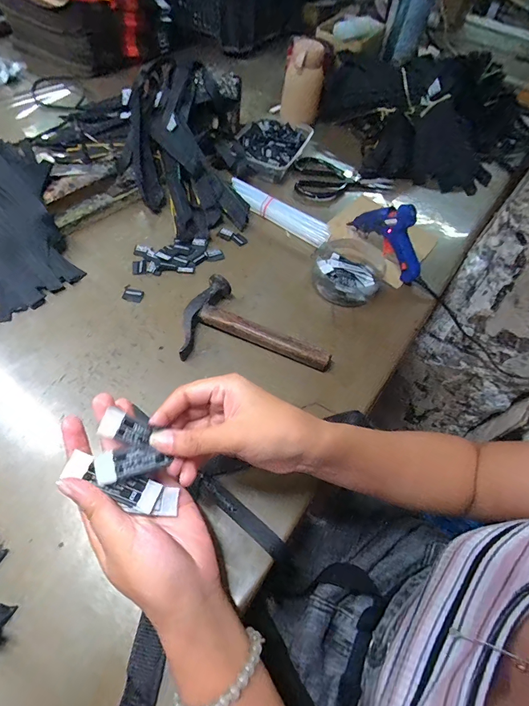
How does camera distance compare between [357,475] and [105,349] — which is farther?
[105,349]

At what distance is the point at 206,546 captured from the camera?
0.254 metres

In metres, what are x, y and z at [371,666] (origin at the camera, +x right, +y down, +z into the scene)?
(0.102, 0.298, 0.342)

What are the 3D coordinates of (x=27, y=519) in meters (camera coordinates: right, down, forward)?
(-0.210, 0.148, 0.319)

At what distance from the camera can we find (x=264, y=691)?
238 millimetres

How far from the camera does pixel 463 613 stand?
241 millimetres

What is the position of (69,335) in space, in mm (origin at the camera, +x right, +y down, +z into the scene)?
(-232, -21, 428)

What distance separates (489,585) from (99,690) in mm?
293

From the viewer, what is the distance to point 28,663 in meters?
0.273

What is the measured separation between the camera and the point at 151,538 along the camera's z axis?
0.225m

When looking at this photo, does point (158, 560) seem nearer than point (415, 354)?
Yes

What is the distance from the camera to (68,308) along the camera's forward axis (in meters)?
0.450

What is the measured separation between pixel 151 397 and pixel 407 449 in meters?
0.266

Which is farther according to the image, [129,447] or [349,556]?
[349,556]

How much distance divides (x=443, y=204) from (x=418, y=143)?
20.7 centimetres

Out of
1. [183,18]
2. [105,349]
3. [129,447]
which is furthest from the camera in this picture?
[183,18]

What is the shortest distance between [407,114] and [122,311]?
693mm

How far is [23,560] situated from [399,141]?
0.955 meters

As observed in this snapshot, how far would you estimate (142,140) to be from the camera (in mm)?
585

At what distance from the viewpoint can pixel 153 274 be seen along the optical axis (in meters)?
0.498

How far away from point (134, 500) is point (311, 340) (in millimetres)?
305

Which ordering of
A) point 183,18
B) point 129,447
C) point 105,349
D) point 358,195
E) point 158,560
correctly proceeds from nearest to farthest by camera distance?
point 158,560 < point 129,447 < point 105,349 < point 358,195 < point 183,18

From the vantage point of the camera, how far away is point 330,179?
0.666m
